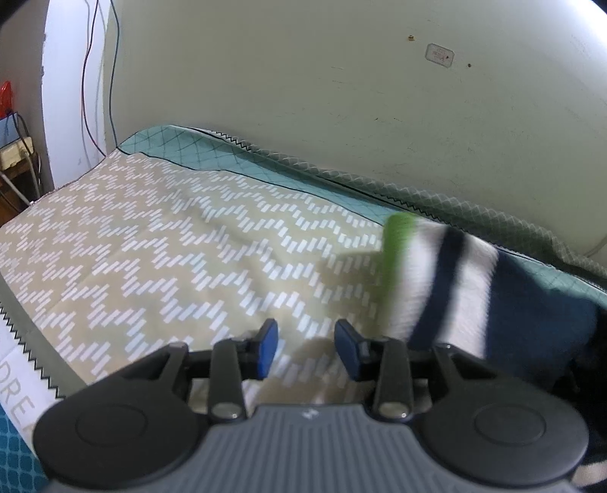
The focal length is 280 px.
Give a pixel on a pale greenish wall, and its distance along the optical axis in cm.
(303, 83), 31.4 cm
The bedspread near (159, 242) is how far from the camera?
20.9 cm
